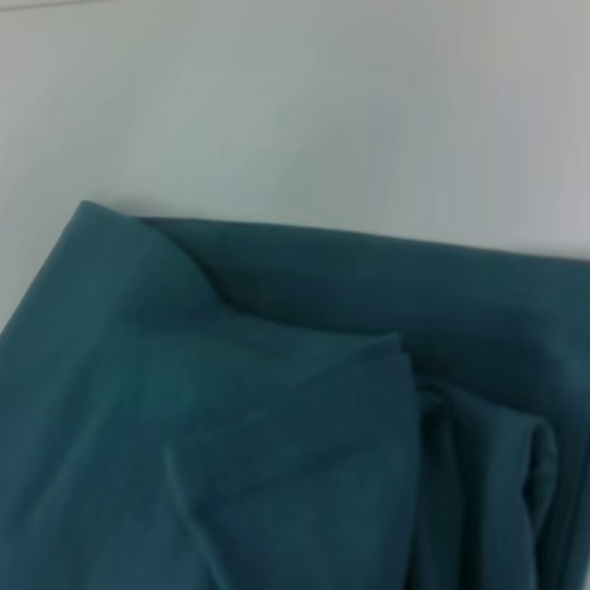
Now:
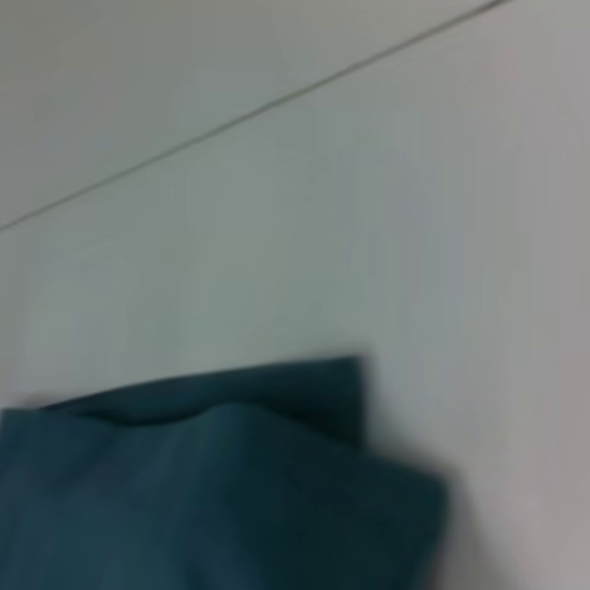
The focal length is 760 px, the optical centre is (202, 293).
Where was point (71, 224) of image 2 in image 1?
[242, 14]
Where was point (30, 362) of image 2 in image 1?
[139, 160]
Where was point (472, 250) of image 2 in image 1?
out of view
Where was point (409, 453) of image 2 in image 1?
out of view
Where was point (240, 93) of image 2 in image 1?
out of view
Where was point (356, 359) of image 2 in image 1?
out of view
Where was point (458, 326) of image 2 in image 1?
out of view
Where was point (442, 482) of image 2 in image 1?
out of view
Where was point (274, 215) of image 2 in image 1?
[563, 77]
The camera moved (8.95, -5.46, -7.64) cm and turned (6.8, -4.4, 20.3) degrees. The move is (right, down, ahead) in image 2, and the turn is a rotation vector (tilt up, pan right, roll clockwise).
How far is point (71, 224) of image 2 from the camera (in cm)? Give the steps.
Same point in image 1: (242, 14)
Lens distortion: small
With the camera's turn undone = (242, 14) rotated by (-6.8, 4.4, -20.3) degrees = (216, 104)
Shift in x = 216 - 71 = 145 px
Pixels from centre = 216 - 202 = 14 px
Depth = (focal length · move right - pixels from centre · move ahead) / shift = (760 · 8.95 - 14 · (-7.64)) / 145 = (6802 - (-106.96)) / 145 = 6908.96 / 145 = 47.6 cm
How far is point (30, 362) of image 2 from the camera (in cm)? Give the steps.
Same point in image 1: (139, 160)
Lens distortion: small
With the camera's turn undone = (139, 160) rotated by (-6.8, 4.4, -20.3) degrees = (171, 269)
Shift in x = 171 - 30 = 141 px
Pixels from centre = 171 - 202 = -31 px
Depth = (focal length · move right - pixels from centre · move ahead) / shift = (760 · 8.95 - (-31) · (-7.64)) / 141 = (6802 - 236.84) / 141 = 6565.16 / 141 = 46.6 cm
